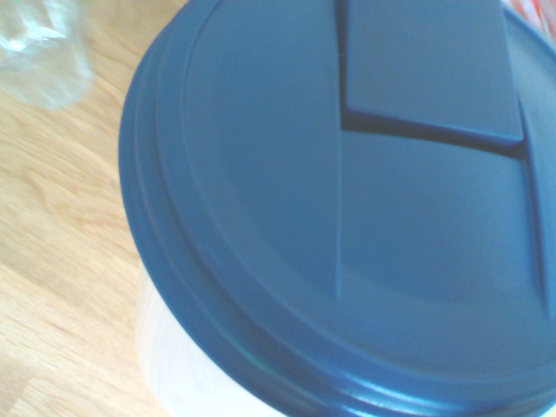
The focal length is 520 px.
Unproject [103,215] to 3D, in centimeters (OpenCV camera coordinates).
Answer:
(-14.0, 0.4, 42.6)

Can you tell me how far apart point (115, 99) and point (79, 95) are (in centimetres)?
2.8

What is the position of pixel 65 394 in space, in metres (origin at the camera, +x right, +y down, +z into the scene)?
(-0.164, 0.143, 0.411)

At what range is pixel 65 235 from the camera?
1.376 ft

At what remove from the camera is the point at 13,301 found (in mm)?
409

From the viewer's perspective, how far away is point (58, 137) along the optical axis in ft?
1.389

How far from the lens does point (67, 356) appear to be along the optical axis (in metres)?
0.413

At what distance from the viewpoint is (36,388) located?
1.335ft

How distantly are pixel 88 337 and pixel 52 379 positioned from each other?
40mm

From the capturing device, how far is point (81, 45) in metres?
0.431

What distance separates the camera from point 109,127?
431 millimetres

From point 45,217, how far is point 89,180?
0.145 feet

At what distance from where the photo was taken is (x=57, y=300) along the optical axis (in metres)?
0.415

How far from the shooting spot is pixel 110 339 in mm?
420

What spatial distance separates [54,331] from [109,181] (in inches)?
4.90

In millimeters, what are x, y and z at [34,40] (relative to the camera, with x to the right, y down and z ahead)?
(-194, -135, 424)

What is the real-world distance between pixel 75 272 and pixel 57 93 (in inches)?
5.67

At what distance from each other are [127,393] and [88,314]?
0.231 ft
